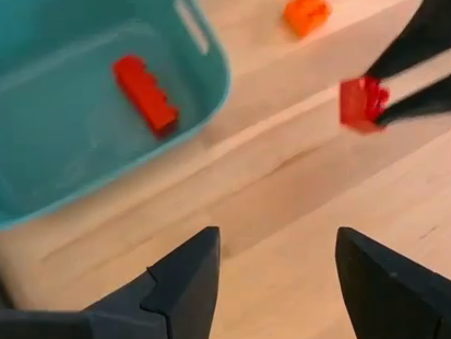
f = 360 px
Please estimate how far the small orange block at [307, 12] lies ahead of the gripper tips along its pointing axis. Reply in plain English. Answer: The forward distance from the fingertips along the gripper's pointing direction to the small orange block at [307, 12] is 0.274m.
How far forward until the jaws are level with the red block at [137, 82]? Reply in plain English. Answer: The gripper's remaining advance to be level with the red block at [137, 82] is 0.207m.
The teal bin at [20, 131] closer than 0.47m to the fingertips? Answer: yes
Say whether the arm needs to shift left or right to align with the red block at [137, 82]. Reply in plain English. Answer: To center on the red block at [137, 82], the arm must translate left.
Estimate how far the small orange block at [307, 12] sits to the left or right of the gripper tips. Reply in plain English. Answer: In the left-right direction, the small orange block at [307, 12] is displaced from the claw by 0.050m right.
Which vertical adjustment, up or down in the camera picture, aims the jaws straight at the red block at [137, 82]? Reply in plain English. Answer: For the fingers to point right at the red block at [137, 82], the wrist-cam view says move up.
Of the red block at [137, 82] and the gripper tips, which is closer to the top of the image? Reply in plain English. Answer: The red block at [137, 82] is nearer the top of the image than the gripper tips.
